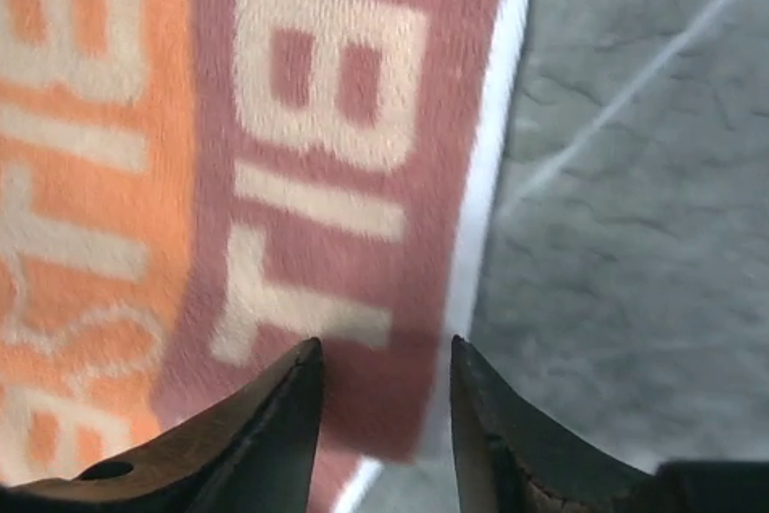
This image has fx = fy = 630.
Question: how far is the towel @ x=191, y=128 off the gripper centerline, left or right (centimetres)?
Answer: Left 4 centimetres.

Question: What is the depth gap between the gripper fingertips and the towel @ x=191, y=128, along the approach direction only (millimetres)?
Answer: 38 millimetres.

